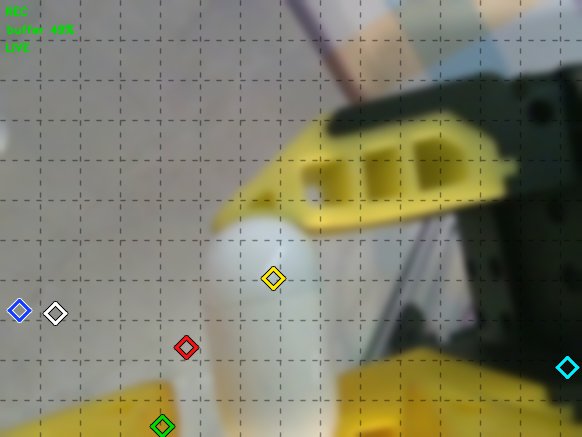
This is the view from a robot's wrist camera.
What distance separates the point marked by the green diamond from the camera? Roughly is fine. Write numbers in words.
eighty-five millimetres
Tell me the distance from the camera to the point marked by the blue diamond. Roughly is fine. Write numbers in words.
two hundred sixty-eight millimetres
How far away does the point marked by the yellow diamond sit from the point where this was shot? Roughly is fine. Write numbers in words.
seventy-eight millimetres
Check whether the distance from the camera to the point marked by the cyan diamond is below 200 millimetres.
yep
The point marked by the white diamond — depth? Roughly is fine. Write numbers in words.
two hundred eighty-two millimetres
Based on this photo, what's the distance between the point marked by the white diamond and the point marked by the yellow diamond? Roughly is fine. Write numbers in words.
two hundred forty-eight millimetres
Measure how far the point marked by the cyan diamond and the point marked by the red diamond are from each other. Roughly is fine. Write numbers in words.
two hundred seventy-two millimetres
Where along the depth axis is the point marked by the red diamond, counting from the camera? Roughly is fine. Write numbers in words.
three hundred thirty-eight millimetres
